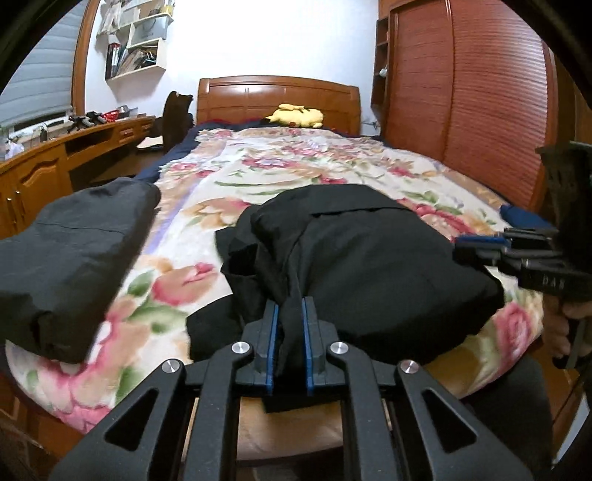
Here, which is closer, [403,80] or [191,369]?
[191,369]

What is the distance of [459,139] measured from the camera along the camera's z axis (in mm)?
822

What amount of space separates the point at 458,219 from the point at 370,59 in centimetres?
185.0

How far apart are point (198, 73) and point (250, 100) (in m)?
0.493

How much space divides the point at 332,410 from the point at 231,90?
180.8cm

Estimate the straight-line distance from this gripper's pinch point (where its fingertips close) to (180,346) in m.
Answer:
0.094

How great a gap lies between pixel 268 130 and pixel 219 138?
13.02 inches

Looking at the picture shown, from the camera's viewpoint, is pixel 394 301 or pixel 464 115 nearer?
pixel 394 301

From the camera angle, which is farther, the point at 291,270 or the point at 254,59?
the point at 254,59

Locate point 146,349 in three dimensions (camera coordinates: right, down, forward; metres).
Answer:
(-0.112, 0.078, 0.139)

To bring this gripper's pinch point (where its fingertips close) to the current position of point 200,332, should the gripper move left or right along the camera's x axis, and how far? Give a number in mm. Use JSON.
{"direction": "left", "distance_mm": 64}

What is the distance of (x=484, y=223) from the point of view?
1.448 ft

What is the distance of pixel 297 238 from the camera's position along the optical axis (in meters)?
0.183

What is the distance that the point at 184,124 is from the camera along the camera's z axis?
1.083 m

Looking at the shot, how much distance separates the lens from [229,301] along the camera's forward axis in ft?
0.535

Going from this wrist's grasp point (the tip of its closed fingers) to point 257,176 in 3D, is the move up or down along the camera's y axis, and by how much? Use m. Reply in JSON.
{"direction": "up", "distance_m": 0.210}

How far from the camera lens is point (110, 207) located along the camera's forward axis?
0.792 ft

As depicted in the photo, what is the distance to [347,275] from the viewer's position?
159mm

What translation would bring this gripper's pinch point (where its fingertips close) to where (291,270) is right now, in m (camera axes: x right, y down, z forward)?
(0.001, -0.020, 0.024)

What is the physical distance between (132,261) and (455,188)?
905 millimetres

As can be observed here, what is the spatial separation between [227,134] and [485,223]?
1.290 metres

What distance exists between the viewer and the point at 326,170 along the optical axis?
0.650 metres

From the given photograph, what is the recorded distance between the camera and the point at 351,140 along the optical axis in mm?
1308

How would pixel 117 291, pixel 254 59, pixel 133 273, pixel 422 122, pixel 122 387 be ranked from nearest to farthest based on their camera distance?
1. pixel 122 387
2. pixel 117 291
3. pixel 133 273
4. pixel 422 122
5. pixel 254 59

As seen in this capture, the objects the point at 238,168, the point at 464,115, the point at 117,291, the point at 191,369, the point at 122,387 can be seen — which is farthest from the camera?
the point at 464,115

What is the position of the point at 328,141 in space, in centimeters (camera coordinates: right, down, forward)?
(21.5, -61.1, 118.3)

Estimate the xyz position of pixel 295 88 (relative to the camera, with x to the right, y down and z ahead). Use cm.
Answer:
(3.6, -121.5, 142.2)
